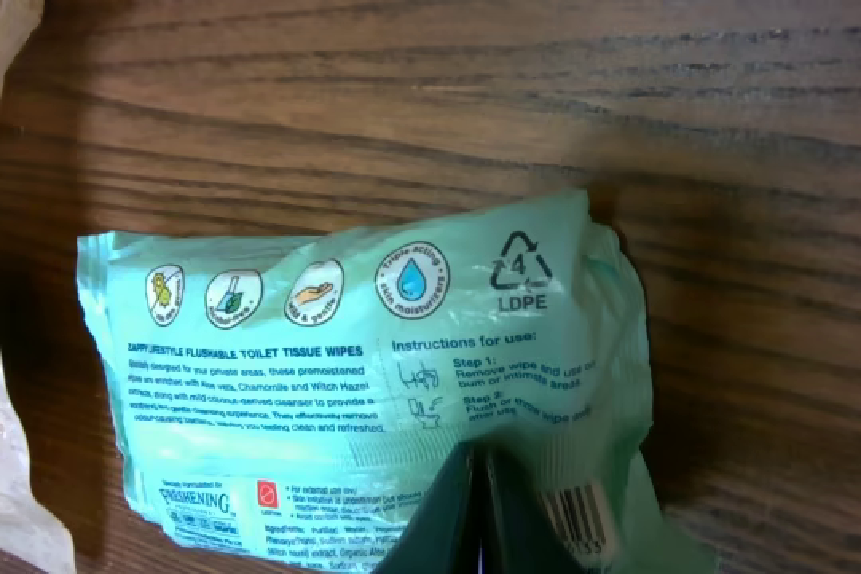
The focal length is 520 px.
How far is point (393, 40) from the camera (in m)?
0.105
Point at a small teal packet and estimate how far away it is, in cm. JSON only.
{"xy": [316, 356], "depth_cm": 8.9}
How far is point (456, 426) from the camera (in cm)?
8.6
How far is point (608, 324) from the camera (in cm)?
8.8
